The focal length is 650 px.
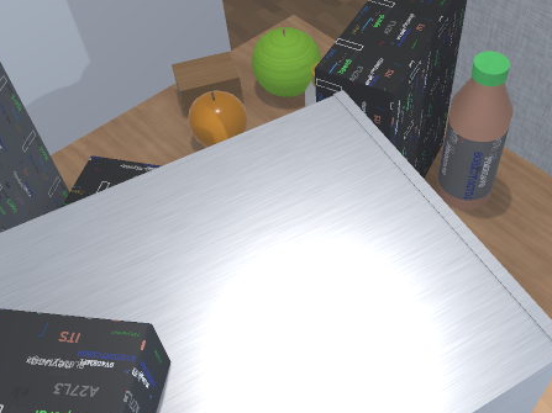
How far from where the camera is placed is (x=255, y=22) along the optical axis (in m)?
1.925

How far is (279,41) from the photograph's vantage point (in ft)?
2.335

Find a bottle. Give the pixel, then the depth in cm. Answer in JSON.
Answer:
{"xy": [476, 133], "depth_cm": 55.5}

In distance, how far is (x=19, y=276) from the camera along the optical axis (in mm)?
281

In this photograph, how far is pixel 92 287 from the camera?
10.79 inches

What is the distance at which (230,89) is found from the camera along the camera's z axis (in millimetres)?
739

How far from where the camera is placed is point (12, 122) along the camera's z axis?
0.565 metres

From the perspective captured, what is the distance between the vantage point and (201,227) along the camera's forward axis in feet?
0.947

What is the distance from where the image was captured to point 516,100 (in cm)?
94.3

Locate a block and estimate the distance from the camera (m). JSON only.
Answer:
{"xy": [206, 78], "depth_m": 0.732}
